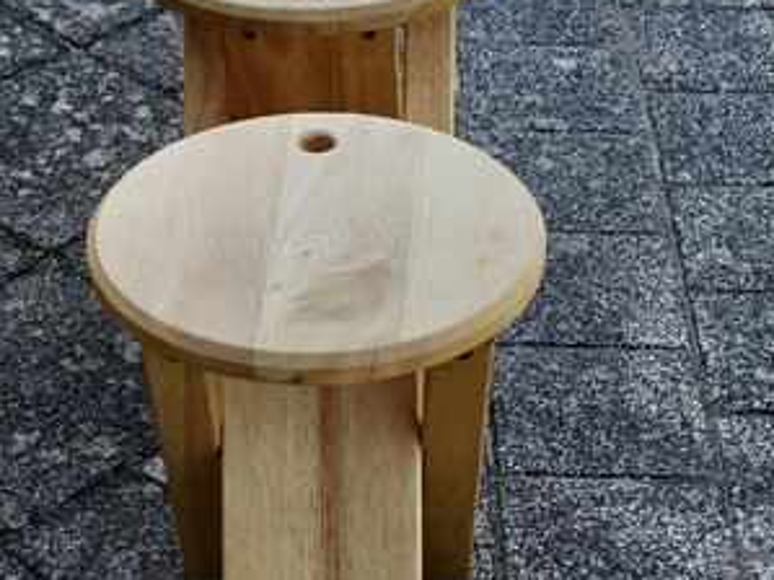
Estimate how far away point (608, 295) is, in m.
3.65
